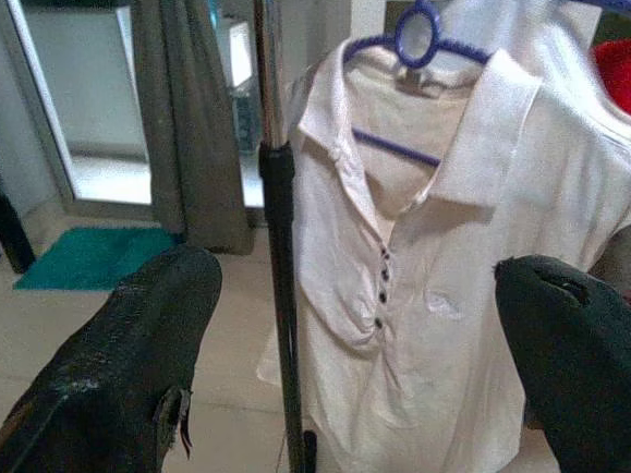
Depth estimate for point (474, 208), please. 322 mm
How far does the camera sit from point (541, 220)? 290 mm
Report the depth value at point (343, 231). 443 mm
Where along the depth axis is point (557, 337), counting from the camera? 77 mm
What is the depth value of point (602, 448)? 66 mm
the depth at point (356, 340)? 502 mm
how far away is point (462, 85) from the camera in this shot 321 mm
